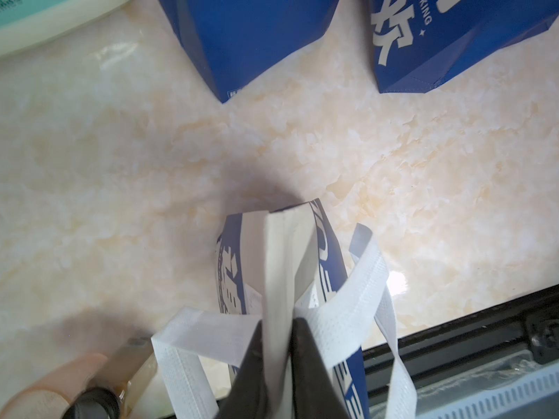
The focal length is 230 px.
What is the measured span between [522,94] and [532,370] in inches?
15.66

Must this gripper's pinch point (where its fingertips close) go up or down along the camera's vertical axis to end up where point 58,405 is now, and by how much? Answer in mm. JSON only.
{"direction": "down", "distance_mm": 135}

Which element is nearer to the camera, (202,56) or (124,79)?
(202,56)

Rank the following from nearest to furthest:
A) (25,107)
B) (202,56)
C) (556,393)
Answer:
(202,56), (25,107), (556,393)

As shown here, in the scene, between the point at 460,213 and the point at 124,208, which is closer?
the point at 124,208

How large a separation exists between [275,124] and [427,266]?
29.7 centimetres

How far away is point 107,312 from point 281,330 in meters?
0.335

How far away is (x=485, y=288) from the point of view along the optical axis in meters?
0.357

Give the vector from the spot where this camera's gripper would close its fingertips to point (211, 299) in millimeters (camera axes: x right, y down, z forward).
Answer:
(-92, 66, 225)

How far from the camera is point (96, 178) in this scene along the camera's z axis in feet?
1.021

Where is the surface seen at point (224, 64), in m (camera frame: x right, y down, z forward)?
(-0.059, -0.149, 0.250)

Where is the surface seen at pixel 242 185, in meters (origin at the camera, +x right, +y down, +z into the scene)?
(-0.052, -0.032, 0.329)

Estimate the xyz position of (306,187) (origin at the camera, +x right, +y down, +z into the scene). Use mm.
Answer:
(40, -31, 337)

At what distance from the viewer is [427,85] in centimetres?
31.5

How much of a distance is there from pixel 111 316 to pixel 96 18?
364 mm

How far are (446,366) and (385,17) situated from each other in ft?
1.512

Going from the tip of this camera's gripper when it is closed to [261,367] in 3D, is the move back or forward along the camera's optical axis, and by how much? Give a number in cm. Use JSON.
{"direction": "back", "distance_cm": 2.6}

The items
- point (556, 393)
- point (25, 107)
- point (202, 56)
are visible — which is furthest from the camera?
point (556, 393)

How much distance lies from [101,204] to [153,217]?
68 mm

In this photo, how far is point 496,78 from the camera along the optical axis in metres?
0.367

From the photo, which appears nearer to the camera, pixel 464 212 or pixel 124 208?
pixel 124 208

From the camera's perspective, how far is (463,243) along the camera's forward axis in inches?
14.01

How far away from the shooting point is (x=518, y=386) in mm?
355

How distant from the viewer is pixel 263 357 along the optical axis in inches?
2.90

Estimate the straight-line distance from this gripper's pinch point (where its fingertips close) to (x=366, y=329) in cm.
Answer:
4.9

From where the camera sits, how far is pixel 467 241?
0.357m

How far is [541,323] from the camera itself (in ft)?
1.157
